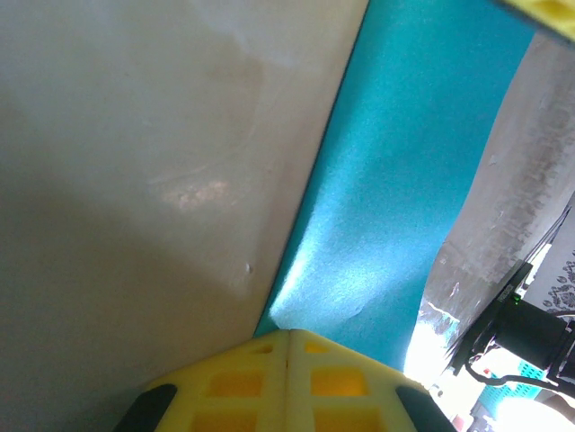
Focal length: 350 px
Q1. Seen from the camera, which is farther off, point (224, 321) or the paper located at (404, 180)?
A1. the paper located at (404, 180)

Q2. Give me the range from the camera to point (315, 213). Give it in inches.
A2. 2.9 in

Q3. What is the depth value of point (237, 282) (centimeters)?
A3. 6.4 cm

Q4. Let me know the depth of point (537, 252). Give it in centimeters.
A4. 51.0 cm

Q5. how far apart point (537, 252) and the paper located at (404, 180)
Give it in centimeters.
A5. 53.8 cm

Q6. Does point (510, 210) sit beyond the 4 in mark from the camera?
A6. yes

